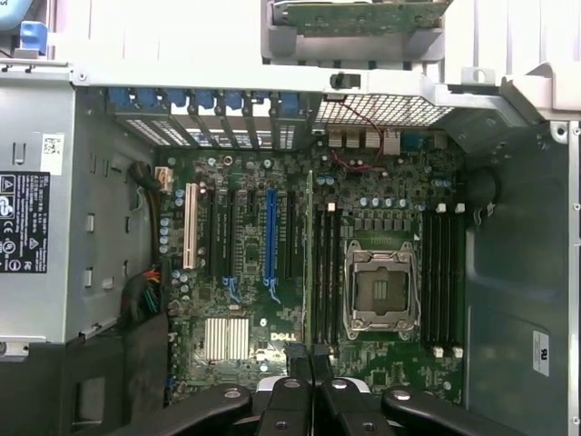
Operator: Give your best guess for how wide the CPU socket is. [cm] A rough figure will do.
Robot: Around 7 centimetres, I'd say.
